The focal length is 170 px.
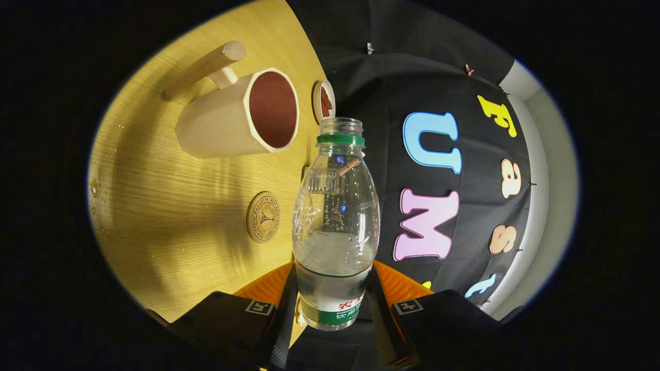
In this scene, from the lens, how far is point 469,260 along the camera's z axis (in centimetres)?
58.5

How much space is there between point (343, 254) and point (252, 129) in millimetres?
97

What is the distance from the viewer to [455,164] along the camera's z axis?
61.0 centimetres

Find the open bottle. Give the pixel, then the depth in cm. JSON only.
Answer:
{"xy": [335, 221], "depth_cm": 9.4}

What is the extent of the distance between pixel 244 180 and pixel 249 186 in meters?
0.014

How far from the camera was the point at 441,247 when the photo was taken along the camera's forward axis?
0.611m

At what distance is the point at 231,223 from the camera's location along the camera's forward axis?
0.181 metres

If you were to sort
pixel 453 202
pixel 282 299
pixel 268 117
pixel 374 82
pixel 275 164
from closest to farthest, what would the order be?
pixel 282 299
pixel 268 117
pixel 275 164
pixel 453 202
pixel 374 82

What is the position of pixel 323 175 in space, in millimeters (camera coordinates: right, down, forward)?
(-6, -11, 95)

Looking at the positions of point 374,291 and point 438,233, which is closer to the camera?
point 374,291

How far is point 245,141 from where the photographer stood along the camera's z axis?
88mm

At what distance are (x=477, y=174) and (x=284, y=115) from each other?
2.827 feet

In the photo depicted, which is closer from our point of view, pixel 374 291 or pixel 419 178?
pixel 374 291

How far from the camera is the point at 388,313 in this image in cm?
6.3

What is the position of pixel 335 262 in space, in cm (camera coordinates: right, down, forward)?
(0.1, 4.8, 9.4)

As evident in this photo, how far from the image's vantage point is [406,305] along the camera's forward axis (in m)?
0.062

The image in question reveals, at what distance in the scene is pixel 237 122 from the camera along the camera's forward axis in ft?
0.247

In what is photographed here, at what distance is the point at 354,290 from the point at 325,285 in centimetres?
2.3
